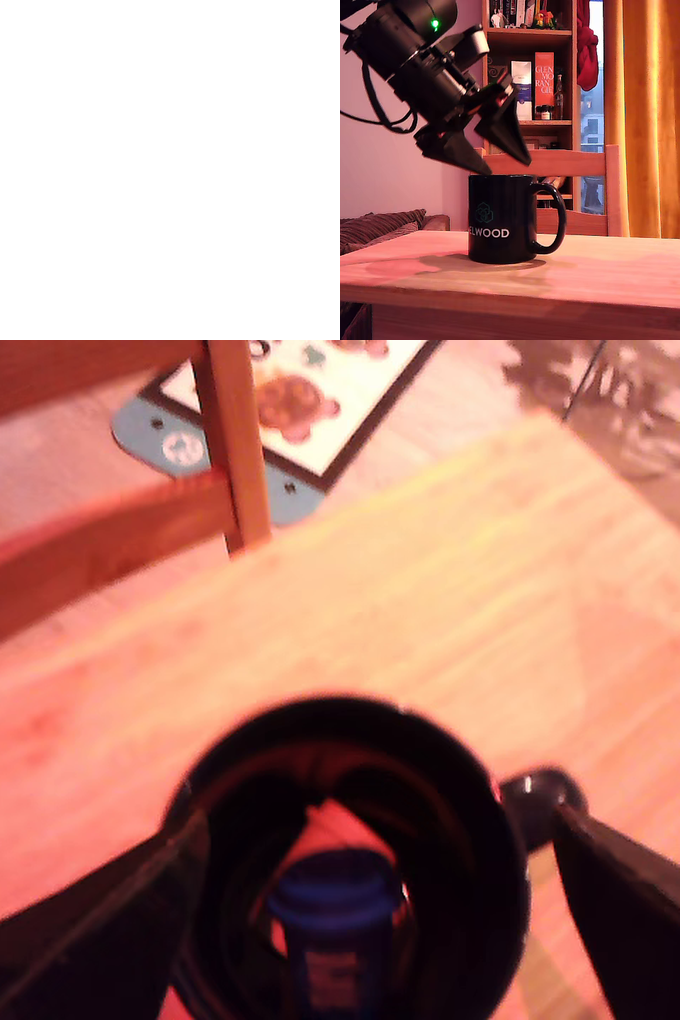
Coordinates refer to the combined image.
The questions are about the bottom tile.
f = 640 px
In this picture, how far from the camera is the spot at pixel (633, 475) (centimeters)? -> The camera's distance to the spot at pixel (633, 475) comes out to 146.2 cm.
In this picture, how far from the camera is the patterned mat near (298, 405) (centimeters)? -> The camera's distance to the patterned mat near (298, 405) comes out to 135.7 cm.
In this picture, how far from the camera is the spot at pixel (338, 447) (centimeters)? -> The camera's distance to the spot at pixel (338, 447) comes out to 132.3 cm.
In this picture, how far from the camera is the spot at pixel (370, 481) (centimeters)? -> The camera's distance to the spot at pixel (370, 481) comes out to 130.4 cm.
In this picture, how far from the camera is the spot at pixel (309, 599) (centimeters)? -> The camera's distance to the spot at pixel (309, 599) comes out to 28.3 cm.
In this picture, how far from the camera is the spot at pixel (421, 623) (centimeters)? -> The camera's distance to the spot at pixel (421, 623) comes out to 28.4 cm.
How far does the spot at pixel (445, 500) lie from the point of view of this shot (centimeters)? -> The spot at pixel (445, 500) sits 31.9 cm from the camera.
